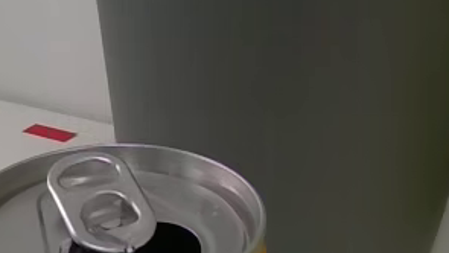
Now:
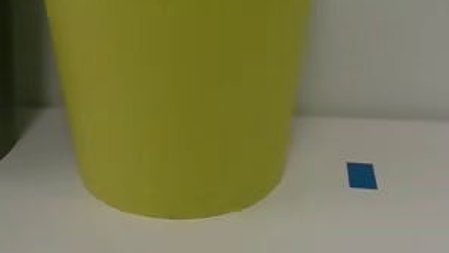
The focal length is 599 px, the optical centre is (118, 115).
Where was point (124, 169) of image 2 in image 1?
out of view
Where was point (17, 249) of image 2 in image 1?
out of view
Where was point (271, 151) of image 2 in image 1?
out of view
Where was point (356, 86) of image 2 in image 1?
out of view
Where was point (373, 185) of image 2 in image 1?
out of view
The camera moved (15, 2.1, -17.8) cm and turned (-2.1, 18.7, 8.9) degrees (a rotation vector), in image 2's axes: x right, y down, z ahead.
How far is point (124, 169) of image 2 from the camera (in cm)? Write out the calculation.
Match in image 1: out of view, so can't triangulate
Depth ≈ 39.8 cm
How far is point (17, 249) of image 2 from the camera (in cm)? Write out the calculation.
Match in image 1: out of view, so can't triangulate
Depth ≈ 38.4 cm
